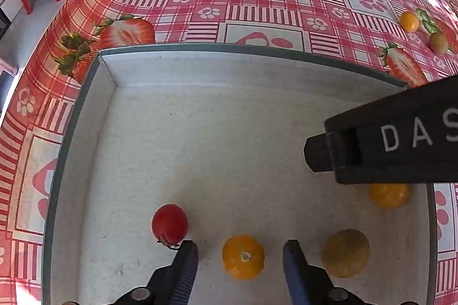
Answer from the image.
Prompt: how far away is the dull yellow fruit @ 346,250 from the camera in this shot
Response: ~4.4 in

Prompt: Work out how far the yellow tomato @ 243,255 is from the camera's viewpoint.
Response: ~4.3 in

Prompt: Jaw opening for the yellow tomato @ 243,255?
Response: ~0.8 in

